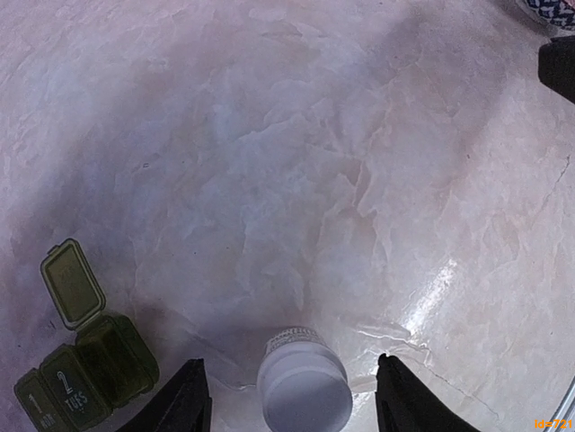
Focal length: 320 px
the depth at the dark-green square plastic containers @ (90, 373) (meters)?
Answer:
0.117 m
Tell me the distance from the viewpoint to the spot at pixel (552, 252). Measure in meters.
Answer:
0.158 m
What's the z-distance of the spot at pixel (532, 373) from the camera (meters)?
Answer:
0.143 m
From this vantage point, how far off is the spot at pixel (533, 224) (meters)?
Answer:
0.161 m
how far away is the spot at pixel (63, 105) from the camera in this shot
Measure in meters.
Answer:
0.166 m
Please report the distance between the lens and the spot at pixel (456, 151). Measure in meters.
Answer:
0.168 m
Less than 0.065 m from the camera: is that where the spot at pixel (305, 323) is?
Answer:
no
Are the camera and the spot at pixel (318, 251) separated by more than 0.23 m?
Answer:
no
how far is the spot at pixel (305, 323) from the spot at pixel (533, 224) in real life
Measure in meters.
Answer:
0.156 m
